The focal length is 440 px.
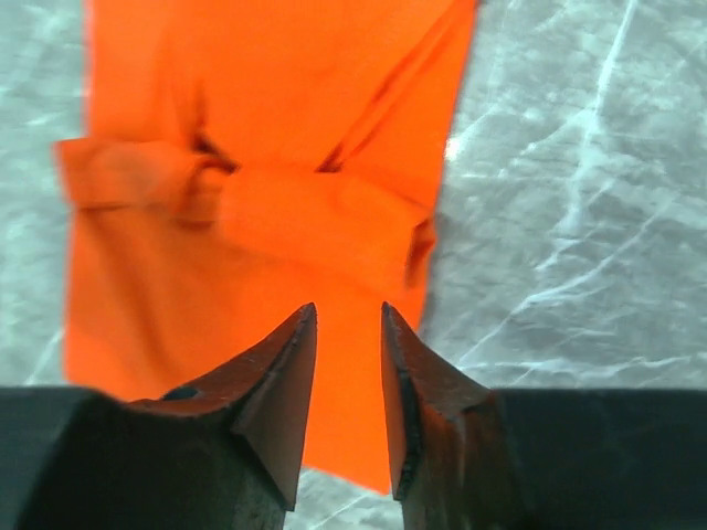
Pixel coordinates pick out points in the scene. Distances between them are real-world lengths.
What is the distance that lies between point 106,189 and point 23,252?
107mm

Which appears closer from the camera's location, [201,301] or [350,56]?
[350,56]

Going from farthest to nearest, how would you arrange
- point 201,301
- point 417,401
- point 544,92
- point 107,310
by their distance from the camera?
point 107,310, point 201,301, point 544,92, point 417,401

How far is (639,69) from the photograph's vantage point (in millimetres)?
178

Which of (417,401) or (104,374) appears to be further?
(104,374)

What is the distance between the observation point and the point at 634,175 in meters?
0.184

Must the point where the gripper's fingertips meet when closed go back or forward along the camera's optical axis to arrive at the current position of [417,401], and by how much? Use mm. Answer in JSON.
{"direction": "back", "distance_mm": 78}

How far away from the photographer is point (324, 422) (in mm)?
228

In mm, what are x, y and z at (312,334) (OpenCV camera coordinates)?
(-17, 23, 143)

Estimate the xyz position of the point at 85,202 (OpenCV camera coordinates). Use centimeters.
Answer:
(-16.4, -3.6, 25.5)

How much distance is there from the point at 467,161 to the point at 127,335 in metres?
0.218

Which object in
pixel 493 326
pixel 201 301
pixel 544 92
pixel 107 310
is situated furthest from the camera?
pixel 107 310

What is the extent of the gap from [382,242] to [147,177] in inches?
5.10

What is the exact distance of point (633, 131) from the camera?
7.15 inches

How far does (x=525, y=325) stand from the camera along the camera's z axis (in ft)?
0.677

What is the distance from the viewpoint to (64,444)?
0.033 metres

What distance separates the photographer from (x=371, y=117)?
7.99 inches

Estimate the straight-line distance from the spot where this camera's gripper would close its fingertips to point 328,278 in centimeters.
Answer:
6.5

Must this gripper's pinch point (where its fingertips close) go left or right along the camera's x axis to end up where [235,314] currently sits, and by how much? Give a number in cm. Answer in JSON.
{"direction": "left", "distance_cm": 6.2}

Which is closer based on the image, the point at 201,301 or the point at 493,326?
the point at 493,326

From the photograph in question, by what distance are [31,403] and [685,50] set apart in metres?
0.230

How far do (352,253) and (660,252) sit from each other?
13.3 cm

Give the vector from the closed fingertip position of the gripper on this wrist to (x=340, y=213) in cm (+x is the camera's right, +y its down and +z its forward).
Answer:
(-0.4, -4.1, 4.6)

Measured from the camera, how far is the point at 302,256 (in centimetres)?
20.4

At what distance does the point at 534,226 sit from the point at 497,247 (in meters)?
0.019

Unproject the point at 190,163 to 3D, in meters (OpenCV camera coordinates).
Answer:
(-0.086, -0.049, 0.215)

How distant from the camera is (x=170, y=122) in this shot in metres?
0.227
